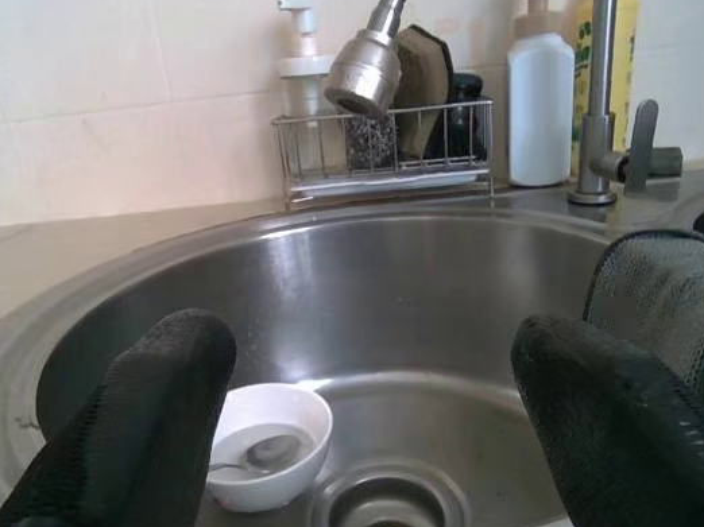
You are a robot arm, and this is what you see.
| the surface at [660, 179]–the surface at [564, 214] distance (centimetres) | 13.0 |
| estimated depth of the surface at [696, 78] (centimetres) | 55.4 |
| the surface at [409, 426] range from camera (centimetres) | 49.3 |
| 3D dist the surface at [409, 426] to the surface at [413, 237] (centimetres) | 17.1 |
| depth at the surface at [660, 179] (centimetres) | 51.8 |
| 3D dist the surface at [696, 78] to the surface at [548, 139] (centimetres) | 18.1 |
